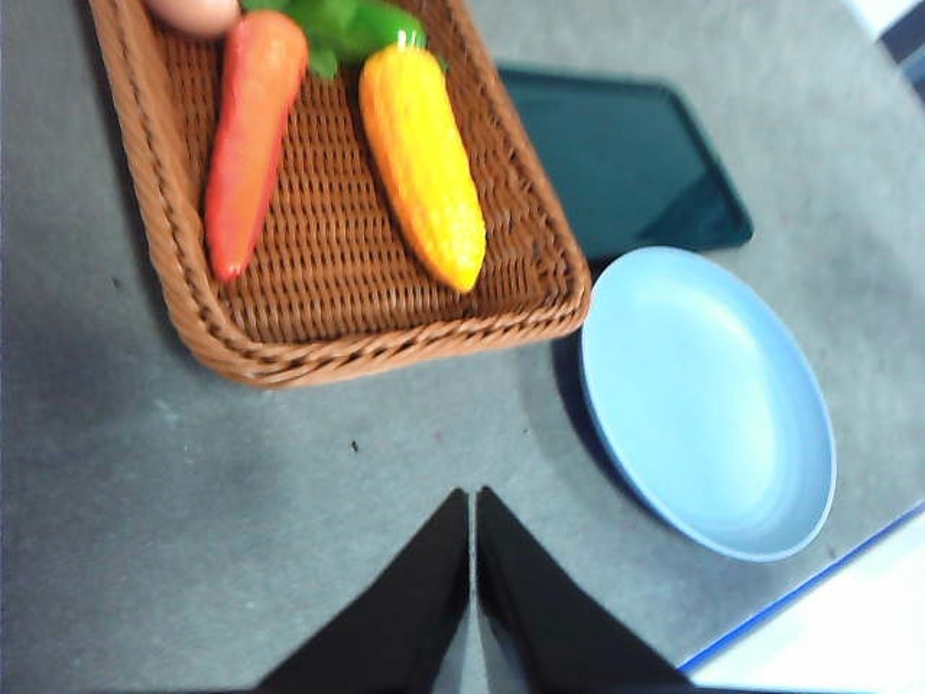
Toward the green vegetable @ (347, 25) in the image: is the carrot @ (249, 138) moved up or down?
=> up
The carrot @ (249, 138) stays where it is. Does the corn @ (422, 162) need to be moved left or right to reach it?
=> left
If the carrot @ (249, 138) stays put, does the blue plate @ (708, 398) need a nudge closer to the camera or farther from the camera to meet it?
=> closer
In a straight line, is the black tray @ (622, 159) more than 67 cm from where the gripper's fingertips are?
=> no
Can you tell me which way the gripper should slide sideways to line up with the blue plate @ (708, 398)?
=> right
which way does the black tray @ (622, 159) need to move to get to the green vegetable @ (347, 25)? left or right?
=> left
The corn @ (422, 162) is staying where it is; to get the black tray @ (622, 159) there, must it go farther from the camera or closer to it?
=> closer
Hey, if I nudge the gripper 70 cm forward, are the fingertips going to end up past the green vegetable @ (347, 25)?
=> yes
